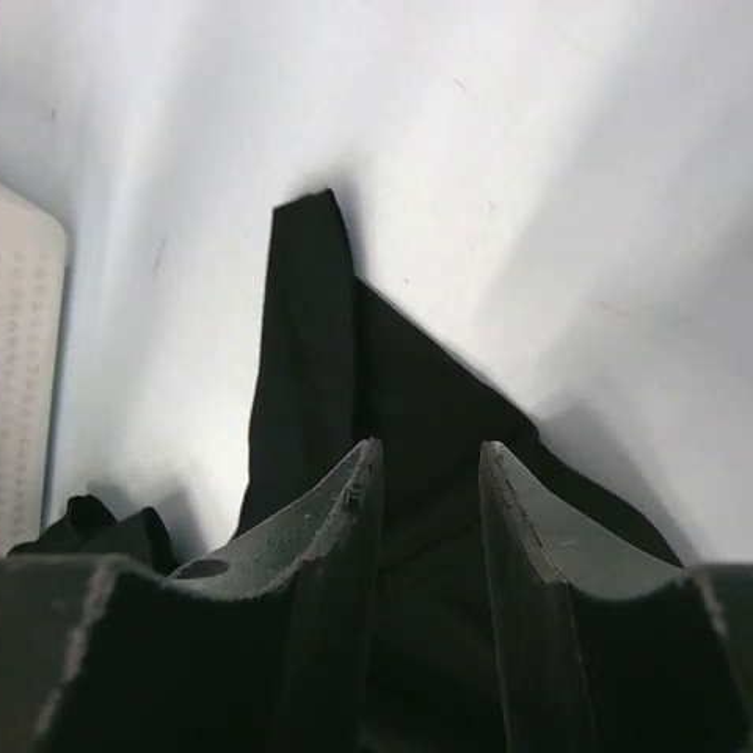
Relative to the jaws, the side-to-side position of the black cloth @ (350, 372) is 3.2 cm left.
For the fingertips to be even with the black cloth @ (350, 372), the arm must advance 7.4 cm.
